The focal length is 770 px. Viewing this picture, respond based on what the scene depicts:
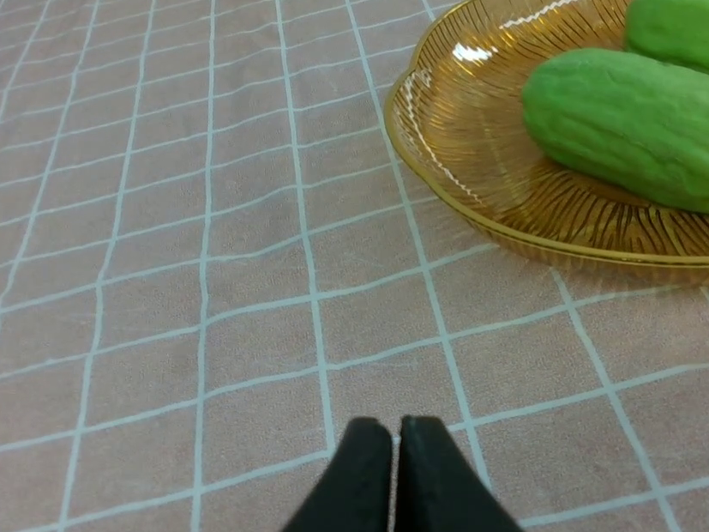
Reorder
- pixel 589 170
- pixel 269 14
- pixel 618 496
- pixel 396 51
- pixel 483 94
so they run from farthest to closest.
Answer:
pixel 269 14
pixel 396 51
pixel 483 94
pixel 589 170
pixel 618 496

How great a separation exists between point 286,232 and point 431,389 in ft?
0.390

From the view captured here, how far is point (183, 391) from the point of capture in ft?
0.982

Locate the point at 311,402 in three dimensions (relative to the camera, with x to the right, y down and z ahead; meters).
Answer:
(-0.016, 0.050, 0.280)

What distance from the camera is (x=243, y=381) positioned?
0.967 feet

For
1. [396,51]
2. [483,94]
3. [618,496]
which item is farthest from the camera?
[396,51]

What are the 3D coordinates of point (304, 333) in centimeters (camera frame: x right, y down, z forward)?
(-2.0, 2.7, 30.7)

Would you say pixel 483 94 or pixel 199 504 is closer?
pixel 199 504

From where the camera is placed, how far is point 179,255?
1.194ft

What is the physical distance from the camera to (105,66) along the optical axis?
1.769 feet

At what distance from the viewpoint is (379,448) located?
0.101 meters

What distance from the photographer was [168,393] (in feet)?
0.986

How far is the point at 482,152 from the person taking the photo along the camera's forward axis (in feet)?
1.188

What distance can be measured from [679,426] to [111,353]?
22.0 cm

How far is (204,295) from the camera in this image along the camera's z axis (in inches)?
13.30

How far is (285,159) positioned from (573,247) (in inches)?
7.26

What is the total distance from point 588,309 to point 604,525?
0.085 m

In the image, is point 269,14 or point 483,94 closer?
point 483,94

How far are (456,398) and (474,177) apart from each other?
120mm

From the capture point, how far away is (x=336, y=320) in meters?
0.308

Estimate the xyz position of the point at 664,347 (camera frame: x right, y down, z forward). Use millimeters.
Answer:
(106, 28, 262)

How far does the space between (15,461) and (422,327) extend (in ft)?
0.526
